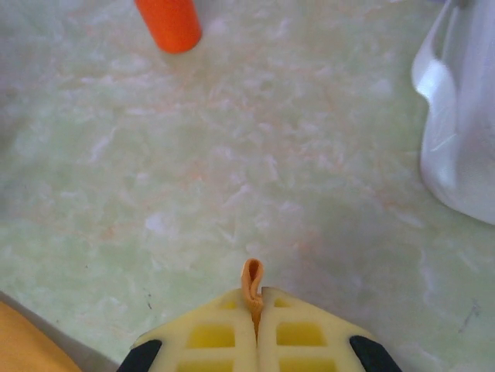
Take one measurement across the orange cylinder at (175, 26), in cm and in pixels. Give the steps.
Real size ~ 5.2 cm
Edge pixels: (147, 26), (200, 26)
Size in pixels = 200 - 147 = 53 px
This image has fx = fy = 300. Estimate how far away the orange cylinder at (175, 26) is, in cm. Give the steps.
Distance = focal length * real size / size in pixels = 300 * 5.2 / 53 = 29.4 cm
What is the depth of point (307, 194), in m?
0.26
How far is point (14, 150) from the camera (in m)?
0.30
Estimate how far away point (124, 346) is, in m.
0.24
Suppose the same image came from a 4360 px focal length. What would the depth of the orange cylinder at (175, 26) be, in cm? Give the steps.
Distance = focal length * real size / size in pixels = 4360 * 5.2 / 53 = 427.8 cm
